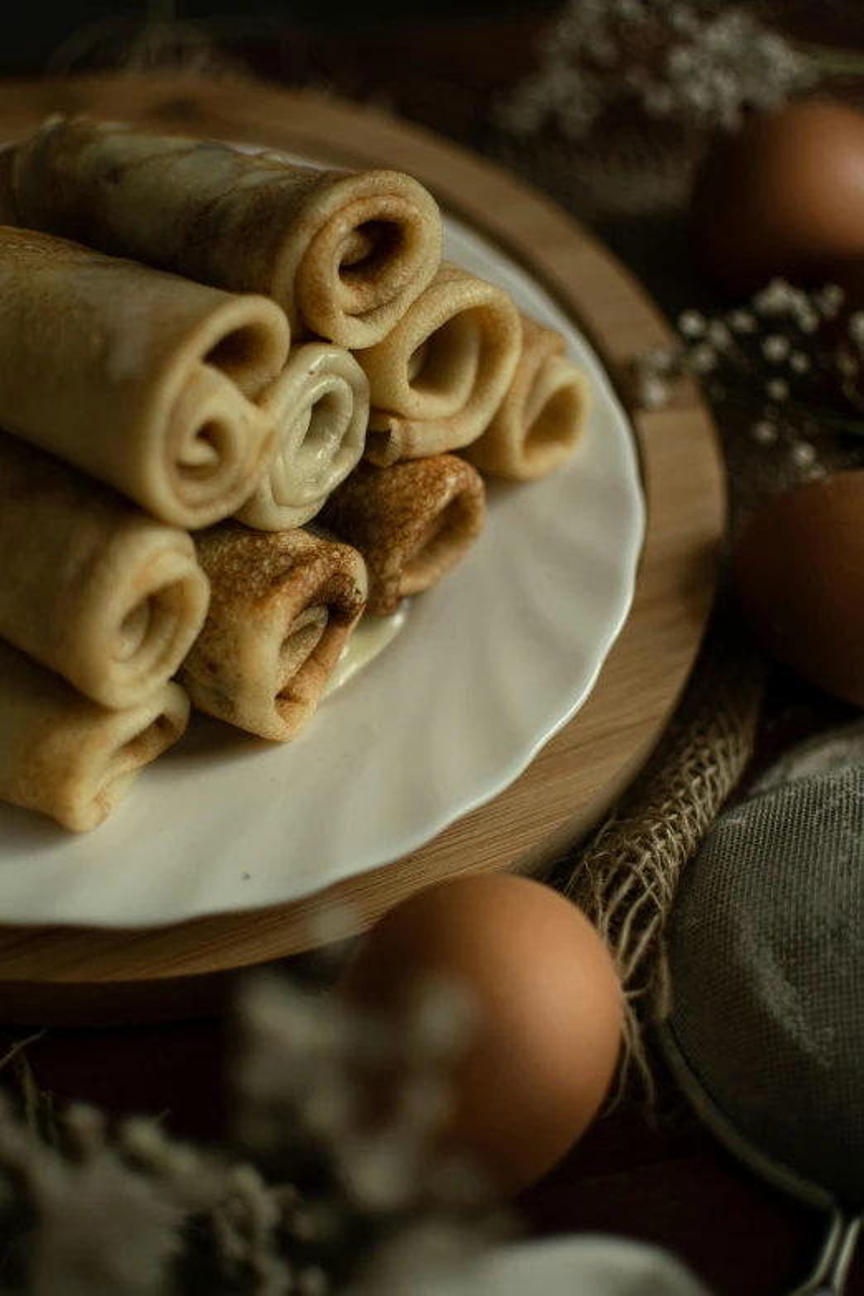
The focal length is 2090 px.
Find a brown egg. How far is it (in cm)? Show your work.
Location: (515, 1012)
Endpoints: (442, 883), (568, 1147)
Size in pixels = √((568 - 442)² + (1147 - 883)²) = 293 px
Actual size ≈ 4.8 cm
Distance = focal length · actual size / size in pixels = 2090 · 4.8 / 293 = 34.2 cm
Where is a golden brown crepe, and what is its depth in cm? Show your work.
Location: (239, 222)
Endpoints: (14, 163), (434, 272)
Size in pixels = √((434 - 14)² + (272 - 163)²) = 434 px
Actual size ≈ 8.1 cm
Distance = focal length · actual size / size in pixels = 2090 · 8.1 / 434 = 39.0 cm
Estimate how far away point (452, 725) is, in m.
0.404
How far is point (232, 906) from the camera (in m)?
0.372
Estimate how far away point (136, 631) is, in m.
0.373
